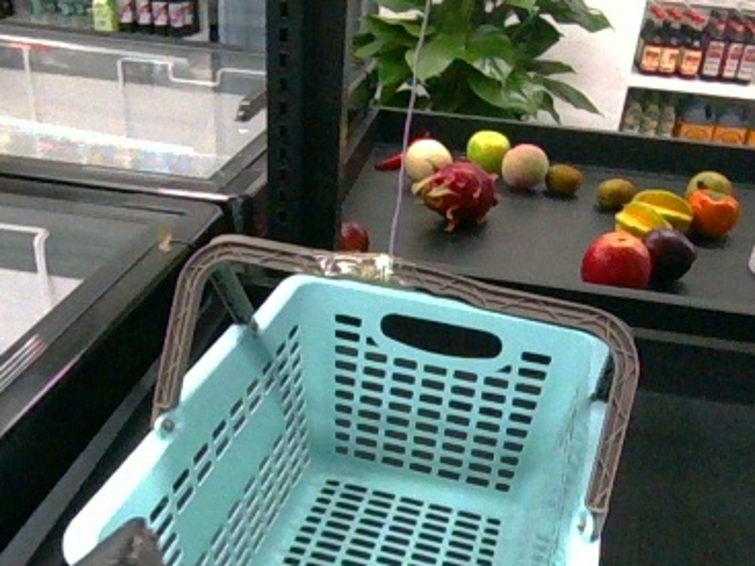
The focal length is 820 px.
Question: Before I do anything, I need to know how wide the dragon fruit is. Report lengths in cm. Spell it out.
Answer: ten centimetres

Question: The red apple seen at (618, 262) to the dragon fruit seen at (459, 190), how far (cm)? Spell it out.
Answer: twenty-nine centimetres

